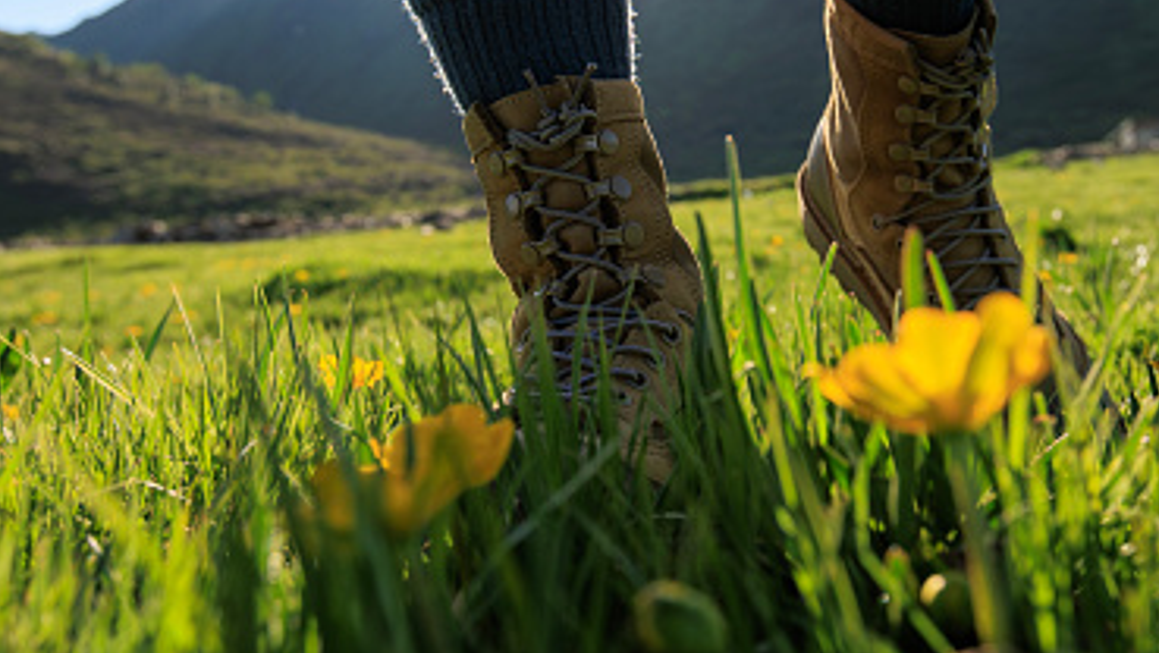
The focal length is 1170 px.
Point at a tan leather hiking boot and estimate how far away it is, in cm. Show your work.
Pixel: (592, 249)
Edges: (541, 89), (661, 478)
Apparent size = sqrt((661 - 541)^2 + (478 - 89)^2) = 407 px
Actual size: about 18.3 cm
Distance from the camera = focal length * actual size / apparent size = 1170 * 18.3 / 407 = 52.6 cm
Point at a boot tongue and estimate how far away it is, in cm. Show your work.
Pixel: (560, 161)
Edges: (535, 92), (598, 296)
Apparent size = sqrt((598 - 535)^2 + (296 - 92)^2) = 214 px
Actual size: about 9.7 cm
Distance from the camera = focal length * actual size / apparent size = 1170 * 9.7 / 214 = 53.0 cm
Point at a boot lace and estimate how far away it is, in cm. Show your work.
Pixel: (595, 274)
Edges: (532, 76), (623, 403)
Apparent size = sqrt((623 - 532)^2 + (403 - 76)^2) = 339 px
Actual size: about 15.0 cm
Distance from the camera = focal length * actual size / apparent size = 1170 * 15.0 / 339 = 51.8 cm
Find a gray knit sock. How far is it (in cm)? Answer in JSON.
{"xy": [526, 14], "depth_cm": 52.9}
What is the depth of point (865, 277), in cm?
64.6
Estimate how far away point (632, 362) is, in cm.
47.7
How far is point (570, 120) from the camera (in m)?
0.52
